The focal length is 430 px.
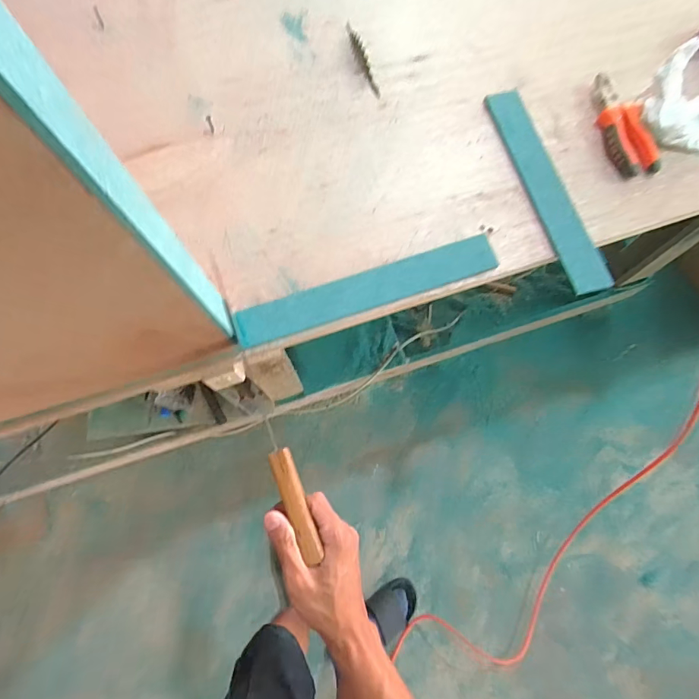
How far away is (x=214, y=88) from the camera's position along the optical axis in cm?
67.6

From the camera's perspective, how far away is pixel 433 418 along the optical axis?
4.335 feet

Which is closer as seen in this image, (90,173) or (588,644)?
(90,173)

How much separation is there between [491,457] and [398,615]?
51.0 centimetres

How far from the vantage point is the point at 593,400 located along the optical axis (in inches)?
51.84

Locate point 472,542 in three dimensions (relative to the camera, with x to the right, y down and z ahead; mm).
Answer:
(355, 553, 1228)

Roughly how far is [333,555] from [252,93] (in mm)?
669

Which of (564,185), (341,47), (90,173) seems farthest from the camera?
(341,47)

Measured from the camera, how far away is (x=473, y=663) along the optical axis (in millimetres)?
1099

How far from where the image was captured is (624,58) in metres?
0.680

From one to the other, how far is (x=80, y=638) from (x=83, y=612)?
68 mm

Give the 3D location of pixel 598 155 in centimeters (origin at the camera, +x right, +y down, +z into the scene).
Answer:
(36.8, -28.7, 63.2)

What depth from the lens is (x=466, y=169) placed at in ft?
2.052

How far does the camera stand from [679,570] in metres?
1.174

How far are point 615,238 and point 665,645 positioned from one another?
1.199 m

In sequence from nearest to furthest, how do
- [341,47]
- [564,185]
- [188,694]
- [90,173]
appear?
1. [90,173]
2. [564,185]
3. [341,47]
4. [188,694]

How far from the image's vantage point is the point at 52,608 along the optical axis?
3.999 feet

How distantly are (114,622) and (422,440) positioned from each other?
3.338 feet

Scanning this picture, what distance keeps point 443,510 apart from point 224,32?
1238 mm

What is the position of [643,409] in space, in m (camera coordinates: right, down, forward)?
(0.934, 0.192, 1.361)

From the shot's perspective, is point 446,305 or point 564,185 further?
point 446,305

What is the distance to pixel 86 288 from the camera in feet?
1.011

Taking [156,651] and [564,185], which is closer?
[564,185]
